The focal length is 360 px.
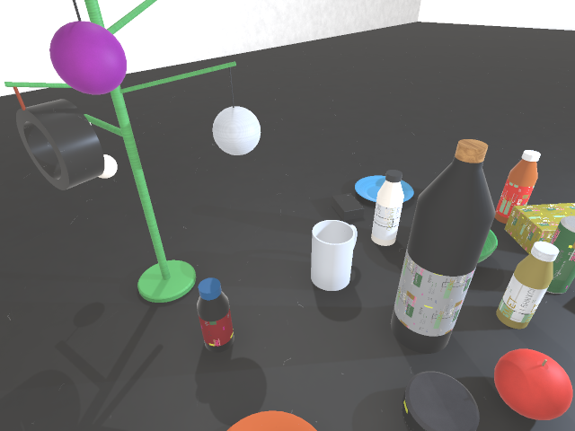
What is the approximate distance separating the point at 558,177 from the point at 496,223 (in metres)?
0.352

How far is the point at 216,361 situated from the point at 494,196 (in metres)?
0.783

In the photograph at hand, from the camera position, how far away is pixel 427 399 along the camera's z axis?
0.434 m

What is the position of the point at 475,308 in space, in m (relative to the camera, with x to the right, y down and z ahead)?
(0.316, 0.156, 0.597)

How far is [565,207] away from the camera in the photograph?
73.9cm

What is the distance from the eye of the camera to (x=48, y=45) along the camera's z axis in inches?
72.67

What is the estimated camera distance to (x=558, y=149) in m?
1.140

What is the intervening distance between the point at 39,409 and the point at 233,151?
1.393ft

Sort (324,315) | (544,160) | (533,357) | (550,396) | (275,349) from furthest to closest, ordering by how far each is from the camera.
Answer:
1. (544,160)
2. (324,315)
3. (275,349)
4. (533,357)
5. (550,396)

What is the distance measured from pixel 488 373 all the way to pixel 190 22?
257.4 centimetres

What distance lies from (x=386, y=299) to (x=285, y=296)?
6.95 inches

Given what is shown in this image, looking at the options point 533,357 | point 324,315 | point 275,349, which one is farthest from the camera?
point 324,315

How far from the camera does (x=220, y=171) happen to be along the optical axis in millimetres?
1039

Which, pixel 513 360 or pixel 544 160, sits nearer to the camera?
pixel 513 360

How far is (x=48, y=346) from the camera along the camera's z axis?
0.546 m

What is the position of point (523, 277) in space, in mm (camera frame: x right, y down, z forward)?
(344, 91, 518)

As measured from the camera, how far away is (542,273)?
50.2 cm

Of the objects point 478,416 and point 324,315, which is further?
point 324,315

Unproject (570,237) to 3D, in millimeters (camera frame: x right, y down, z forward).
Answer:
(448, 35, 563)

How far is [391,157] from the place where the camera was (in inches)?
43.54

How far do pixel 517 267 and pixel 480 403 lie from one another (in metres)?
0.204

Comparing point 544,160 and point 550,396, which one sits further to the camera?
point 544,160

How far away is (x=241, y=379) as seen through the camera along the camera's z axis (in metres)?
0.496
